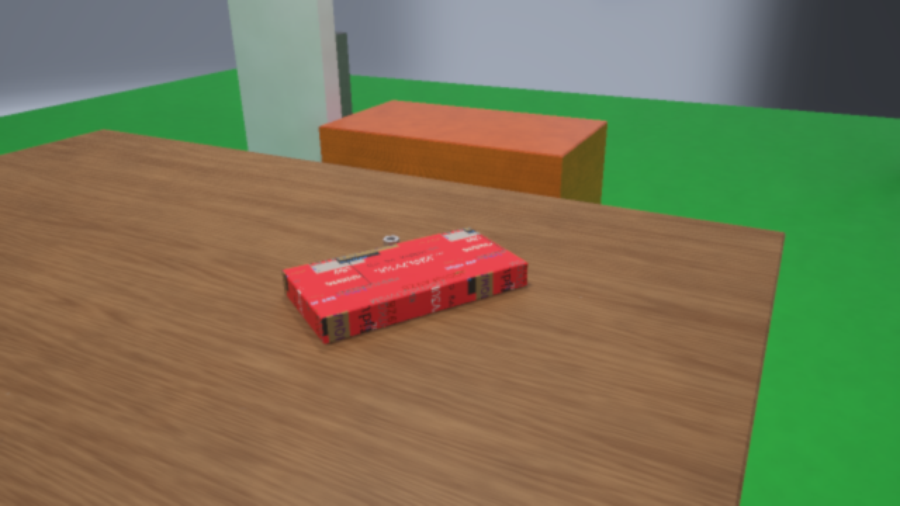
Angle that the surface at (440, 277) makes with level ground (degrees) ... 1°
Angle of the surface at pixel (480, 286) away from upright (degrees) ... 0°
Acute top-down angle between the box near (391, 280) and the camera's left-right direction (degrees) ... 30°
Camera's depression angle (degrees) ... 24°
